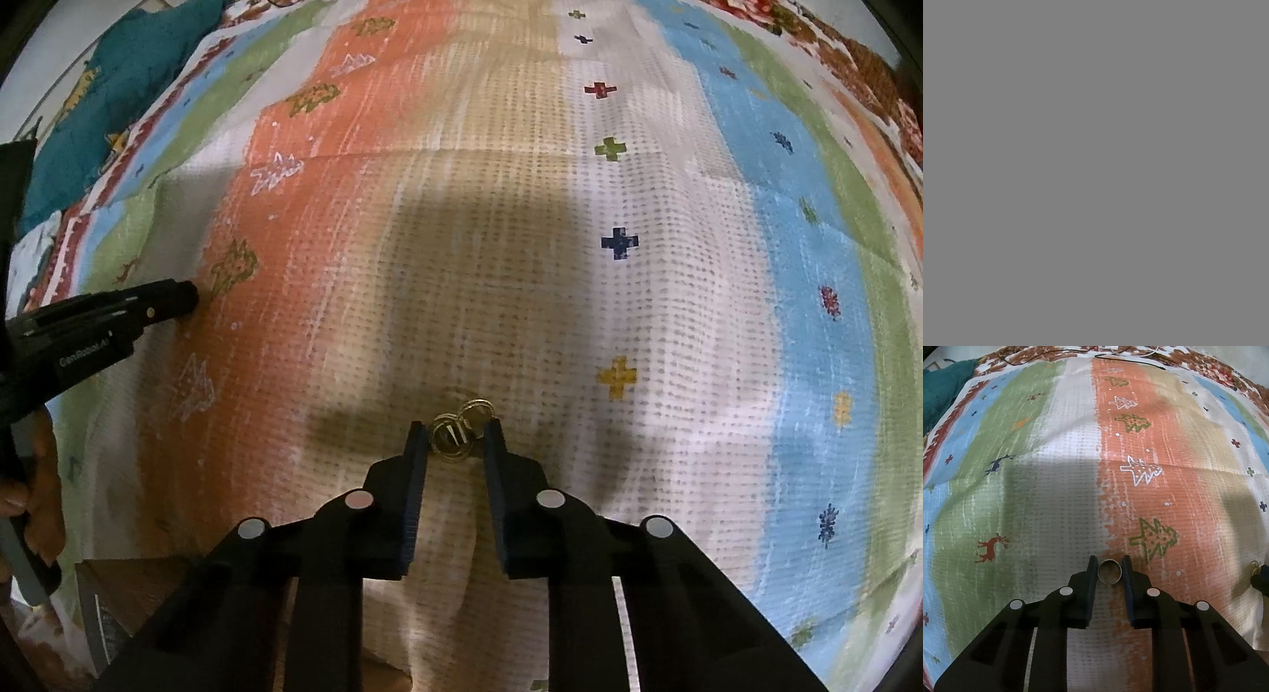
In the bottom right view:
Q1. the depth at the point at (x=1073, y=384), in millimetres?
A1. 209 mm

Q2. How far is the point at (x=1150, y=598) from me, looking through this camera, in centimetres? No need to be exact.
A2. 7 cm

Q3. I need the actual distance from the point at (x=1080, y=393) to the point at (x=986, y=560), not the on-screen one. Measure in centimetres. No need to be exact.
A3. 25 cm

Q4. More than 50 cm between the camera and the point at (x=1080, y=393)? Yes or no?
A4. No

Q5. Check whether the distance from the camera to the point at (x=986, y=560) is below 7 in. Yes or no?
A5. Yes

